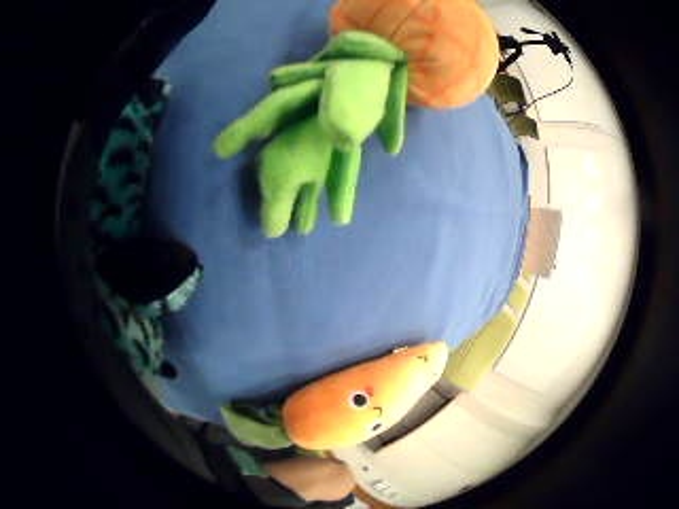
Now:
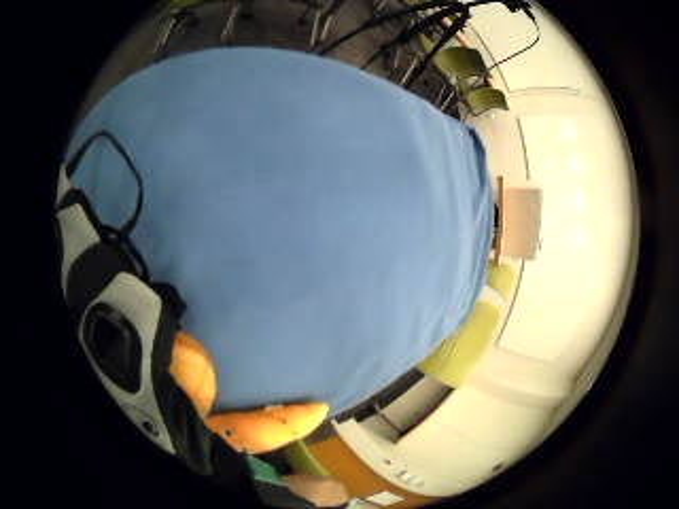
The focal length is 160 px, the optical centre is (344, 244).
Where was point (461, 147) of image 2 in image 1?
[514, 158]
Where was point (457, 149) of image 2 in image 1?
[513, 158]
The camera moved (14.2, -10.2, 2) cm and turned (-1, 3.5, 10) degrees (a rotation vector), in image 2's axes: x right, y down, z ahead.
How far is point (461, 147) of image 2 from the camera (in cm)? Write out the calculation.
Match in image 1: (514, 158)
Lens distortion: too large to triangulate
Estimated depth ≈ 23.2 cm
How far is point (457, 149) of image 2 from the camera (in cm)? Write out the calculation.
Match in image 1: (513, 158)
Lens distortion: too large to triangulate
Estimated depth ≈ 22.2 cm
